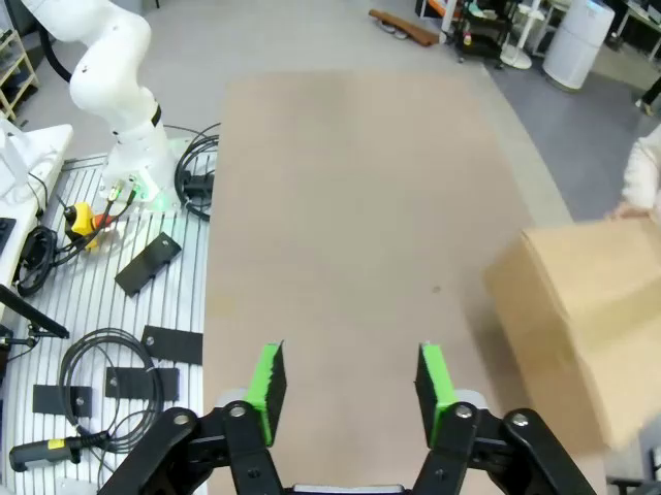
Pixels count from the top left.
**Question:** i need the depth for the spot at pixel column 493, row 106
Report lengths in meters. Digits only.
**Answer:** 2.24

**Question:** Which of the spot at pixel column 257, row 14 and the spot at pixel column 152, row 325 is the camera farther from?
**Answer:** spot at pixel column 257, row 14

**Question:** Tell me the distance from the viewpoint to the spot at pixel column 494, row 101. Report lengths in meters. Digits only.
**Answer:** 2.28

**Question:** Which is closest to the camera between the spot at pixel column 537, row 20 and the spot at pixel column 148, row 257?
**Answer:** spot at pixel column 148, row 257

